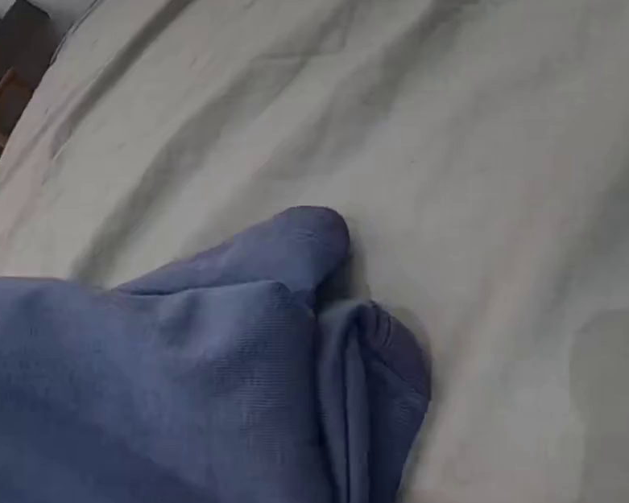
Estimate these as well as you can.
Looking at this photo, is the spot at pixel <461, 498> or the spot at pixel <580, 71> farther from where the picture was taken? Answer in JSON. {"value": "spot at pixel <580, 71>"}
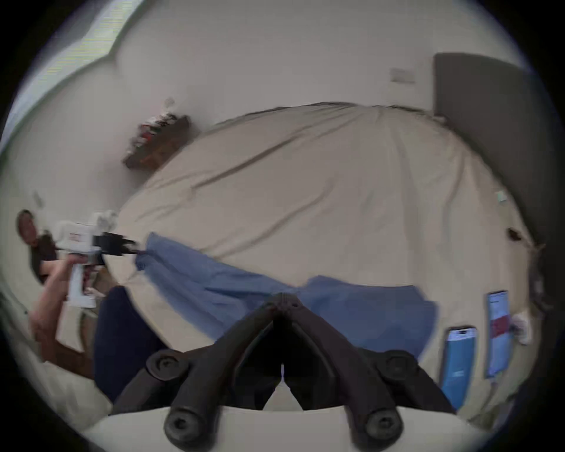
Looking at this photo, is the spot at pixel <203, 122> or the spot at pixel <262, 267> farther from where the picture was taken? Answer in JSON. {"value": "spot at pixel <203, 122>"}
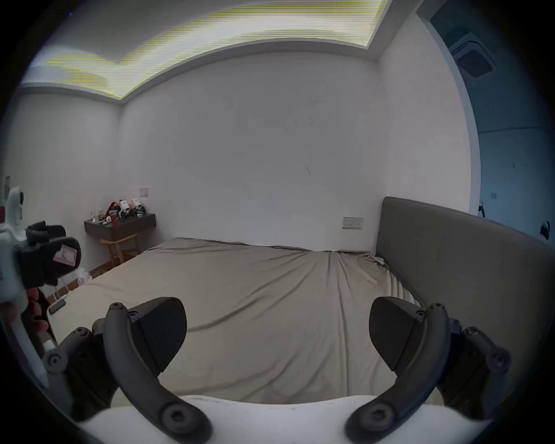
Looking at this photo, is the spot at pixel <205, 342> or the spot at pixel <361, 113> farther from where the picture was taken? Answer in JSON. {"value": "spot at pixel <361, 113>"}
